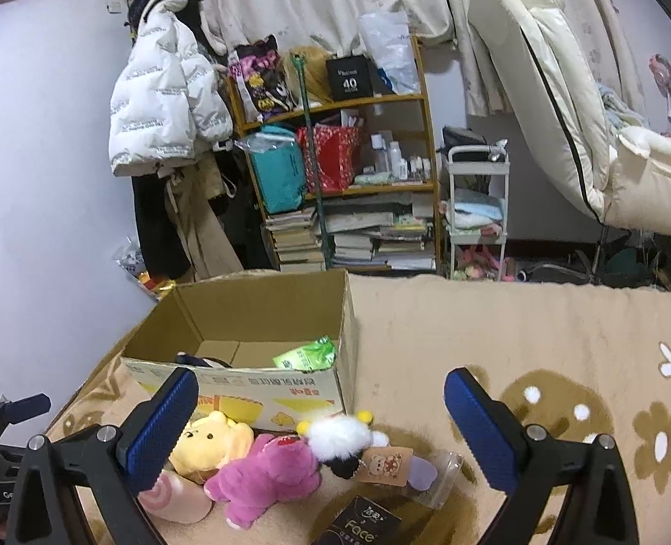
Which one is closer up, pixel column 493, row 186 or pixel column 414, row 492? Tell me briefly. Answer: Pixel column 414, row 492 sits closer.
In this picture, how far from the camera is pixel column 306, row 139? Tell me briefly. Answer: Looks like 38.9 in.
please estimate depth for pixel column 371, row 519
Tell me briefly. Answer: Roughly 6.8 in.
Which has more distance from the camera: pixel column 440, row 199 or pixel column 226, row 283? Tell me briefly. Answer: Looks like pixel column 440, row 199.
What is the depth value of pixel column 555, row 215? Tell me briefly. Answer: Somewhere near 43.3 in.
